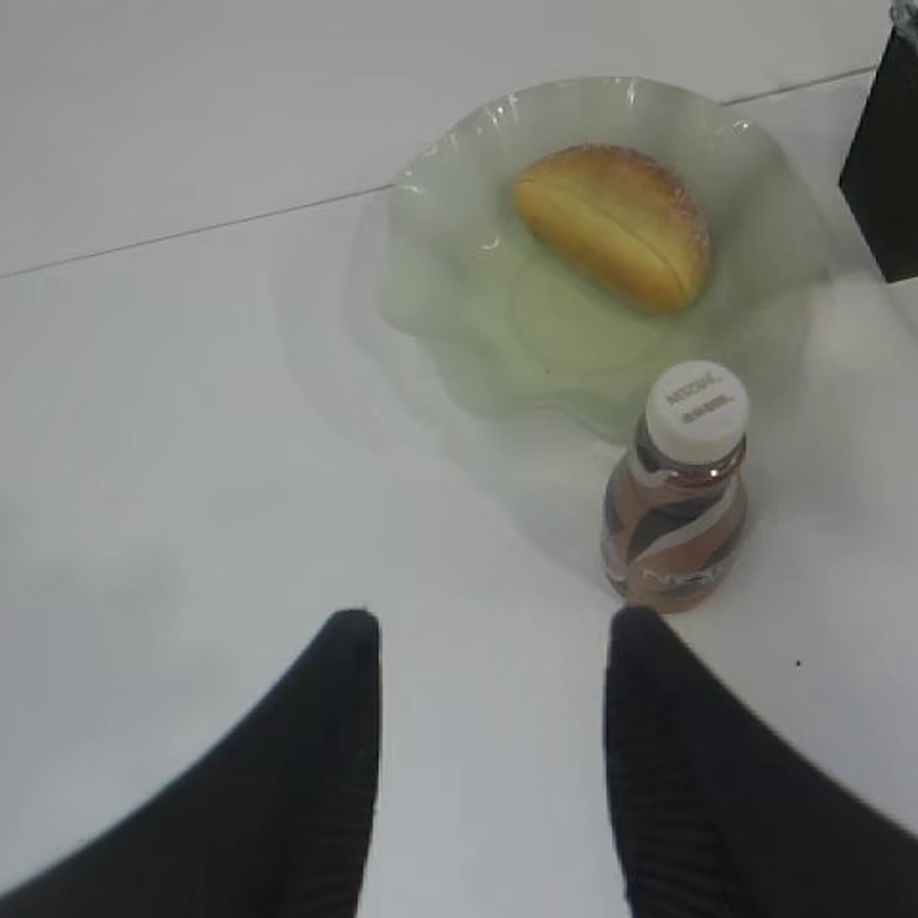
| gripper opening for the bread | 7 cm |
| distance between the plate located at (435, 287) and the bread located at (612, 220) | 10 cm |
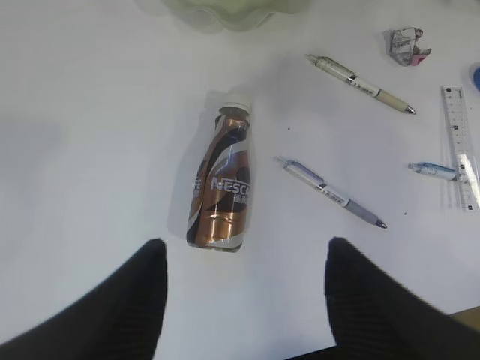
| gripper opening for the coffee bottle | 5 cm |
